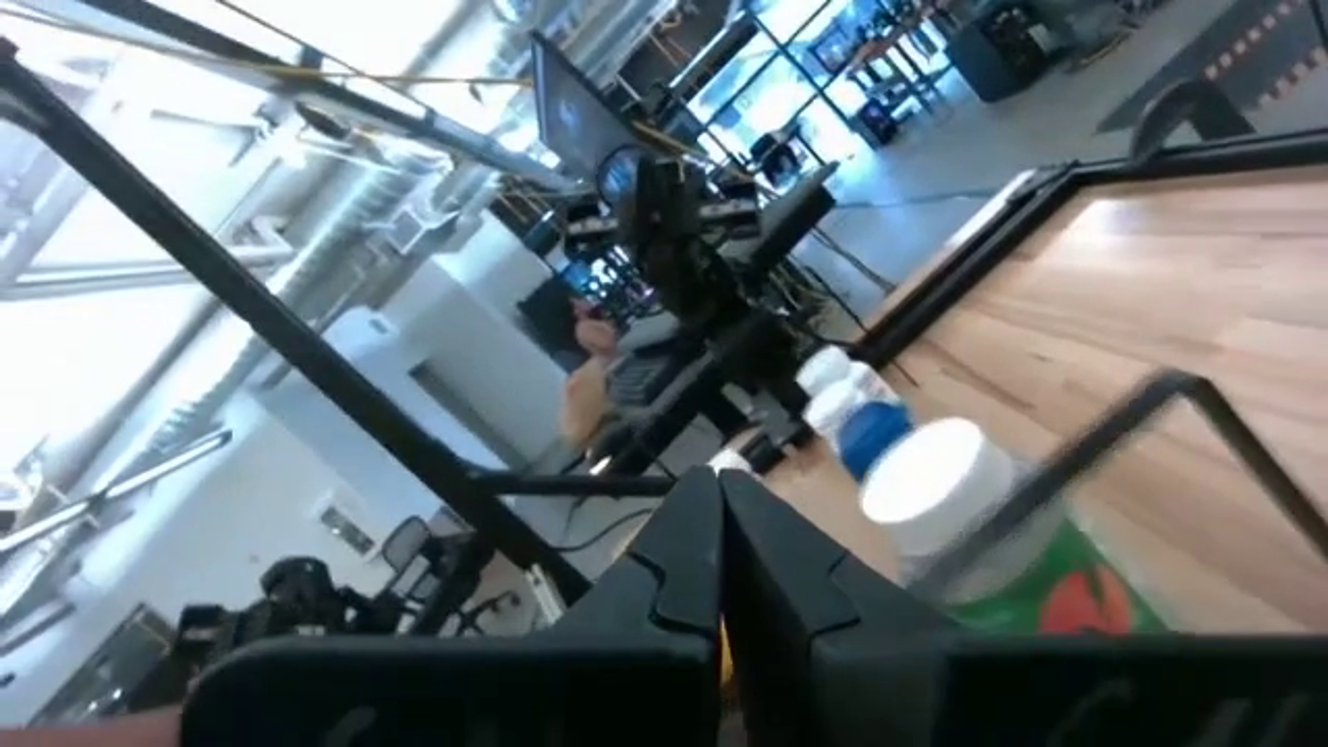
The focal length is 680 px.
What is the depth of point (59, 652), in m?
4.178
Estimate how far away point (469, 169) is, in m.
4.937
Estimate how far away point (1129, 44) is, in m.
3.435
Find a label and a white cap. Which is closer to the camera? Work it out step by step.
Label: at (1071, 594), depth ~ 21.1 cm
White cap: at (822, 370), depth ~ 48.5 cm
Comparison: 21.1 < 48.5
Closer to the camera: label
